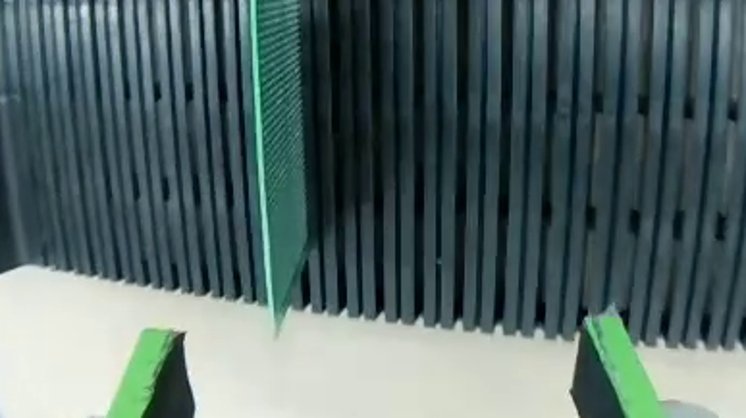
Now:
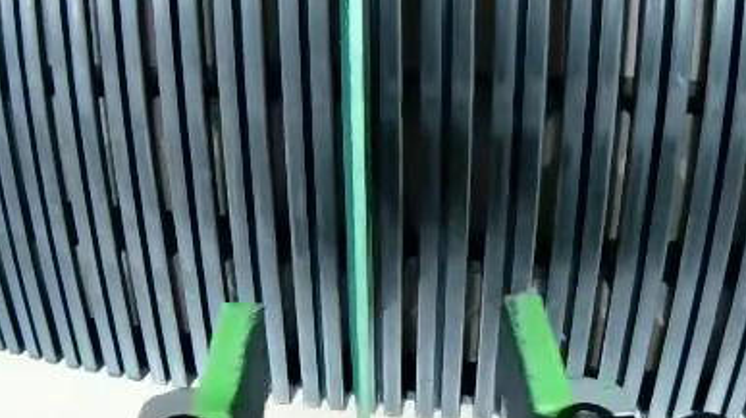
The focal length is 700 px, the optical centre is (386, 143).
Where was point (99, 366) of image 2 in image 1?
[147, 285]
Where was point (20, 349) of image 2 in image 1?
[93, 273]
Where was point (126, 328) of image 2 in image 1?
[166, 258]
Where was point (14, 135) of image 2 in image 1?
[103, 124]
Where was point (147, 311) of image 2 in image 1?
[180, 245]
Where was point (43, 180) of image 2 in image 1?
[120, 154]
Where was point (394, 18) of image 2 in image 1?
[329, 53]
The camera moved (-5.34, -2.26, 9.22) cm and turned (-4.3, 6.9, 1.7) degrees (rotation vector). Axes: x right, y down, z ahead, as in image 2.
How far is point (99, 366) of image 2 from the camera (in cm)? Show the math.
Match in image 1: (147, 285)
Lens distortion: too large to triangulate
Depth ~ 19.8 cm
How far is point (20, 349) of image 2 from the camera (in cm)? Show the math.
Match in image 1: (93, 273)
Lens distortion: too large to triangulate
Depth ~ 20.1 cm
